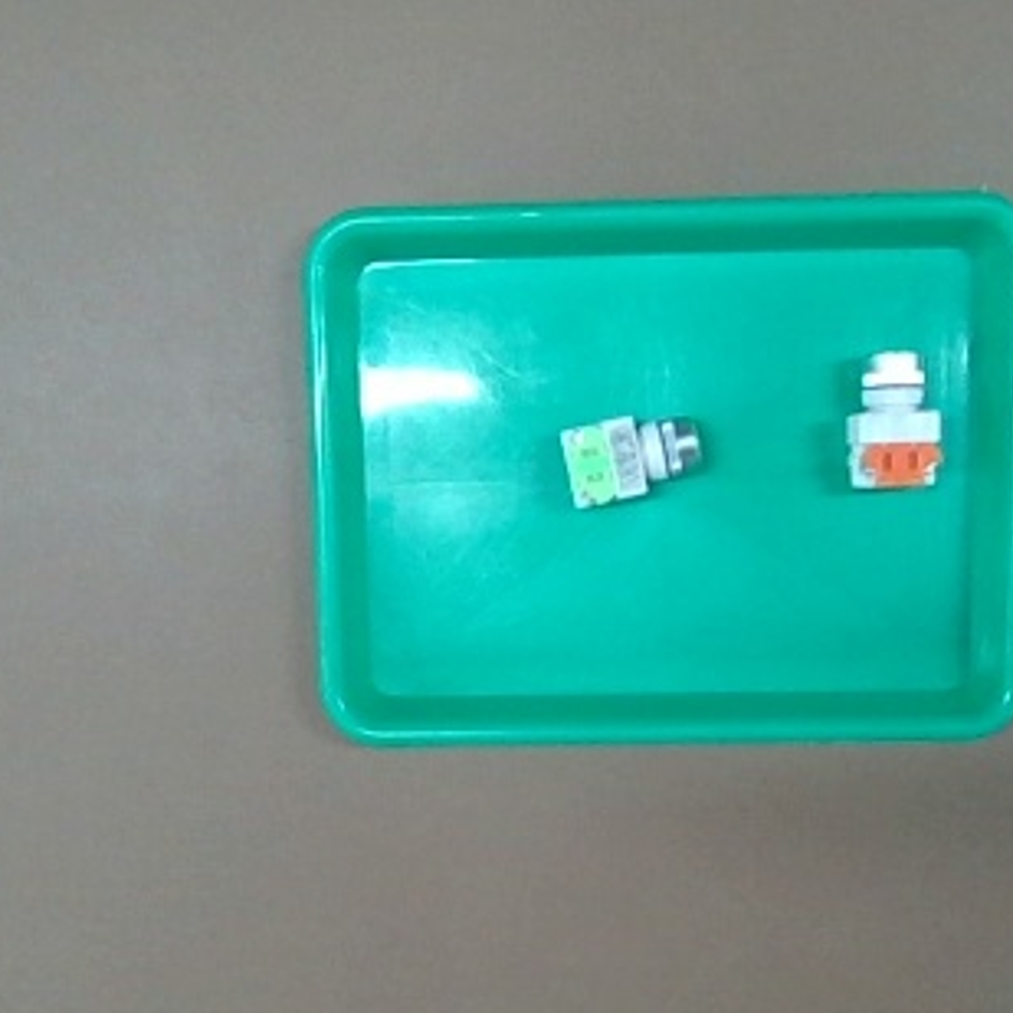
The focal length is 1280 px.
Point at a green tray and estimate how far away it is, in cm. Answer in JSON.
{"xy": [768, 601], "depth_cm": 62.5}
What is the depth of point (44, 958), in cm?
66.5
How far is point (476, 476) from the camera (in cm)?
62.4
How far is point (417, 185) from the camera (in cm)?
60.8
